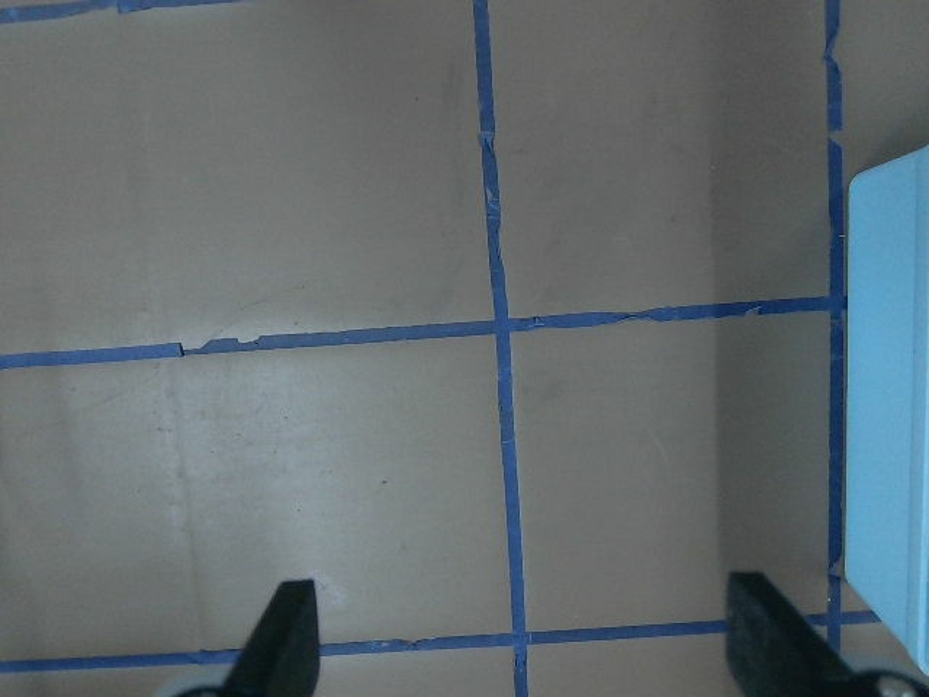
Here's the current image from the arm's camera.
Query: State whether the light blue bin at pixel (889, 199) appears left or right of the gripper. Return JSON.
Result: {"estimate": "right"}
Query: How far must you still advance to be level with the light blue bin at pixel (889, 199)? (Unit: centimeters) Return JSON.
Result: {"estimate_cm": 28.2}
